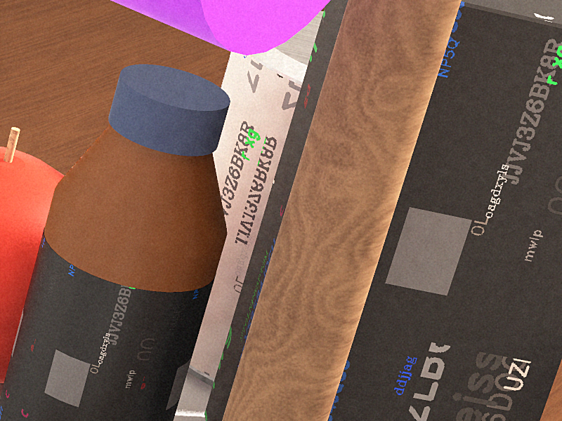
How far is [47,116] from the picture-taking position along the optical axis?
3236 millimetres

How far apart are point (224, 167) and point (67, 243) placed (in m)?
0.11

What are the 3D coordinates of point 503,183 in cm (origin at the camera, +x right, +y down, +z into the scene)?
(5.6, -0.7, 60.4)

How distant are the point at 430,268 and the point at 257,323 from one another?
6.3cm

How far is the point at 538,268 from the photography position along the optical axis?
61.5 centimetres

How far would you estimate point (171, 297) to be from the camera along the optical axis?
24.70 inches

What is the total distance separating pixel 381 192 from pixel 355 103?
0.02m

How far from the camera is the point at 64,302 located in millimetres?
629

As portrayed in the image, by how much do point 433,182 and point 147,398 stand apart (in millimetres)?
102

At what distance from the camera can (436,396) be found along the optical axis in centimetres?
62.6

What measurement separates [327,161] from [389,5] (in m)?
0.04

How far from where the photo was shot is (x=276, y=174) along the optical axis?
69.5 centimetres

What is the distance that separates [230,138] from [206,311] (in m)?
0.06

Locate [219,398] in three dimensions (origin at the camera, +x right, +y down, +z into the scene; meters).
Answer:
(-0.018, 0.056, 0.709)

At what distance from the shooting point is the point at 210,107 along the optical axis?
2.035 feet

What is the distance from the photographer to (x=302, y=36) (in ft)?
2.40

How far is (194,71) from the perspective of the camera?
3.58m

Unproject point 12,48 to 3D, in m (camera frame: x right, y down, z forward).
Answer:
(-0.389, -0.235, 3.450)
